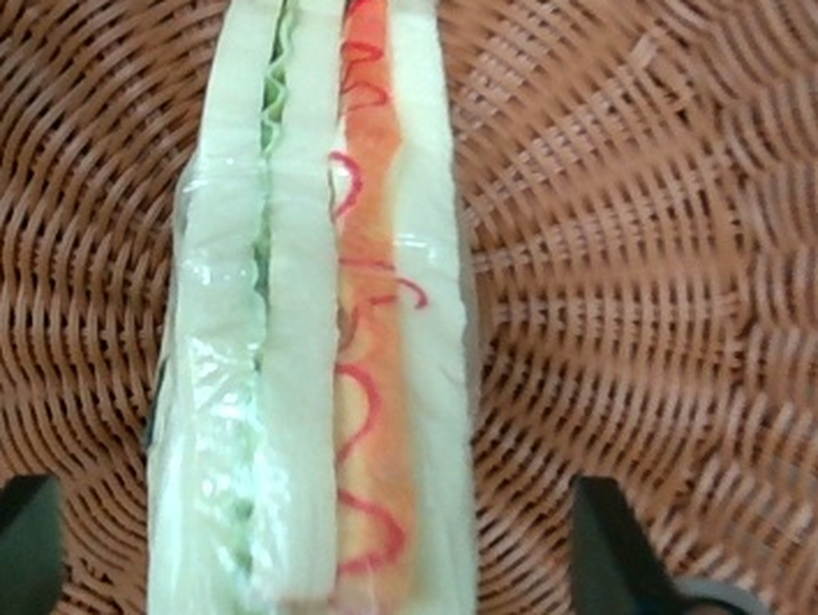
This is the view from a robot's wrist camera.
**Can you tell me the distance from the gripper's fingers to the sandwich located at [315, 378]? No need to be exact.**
33 mm

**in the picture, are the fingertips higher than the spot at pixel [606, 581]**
yes

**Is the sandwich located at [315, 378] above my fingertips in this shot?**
yes

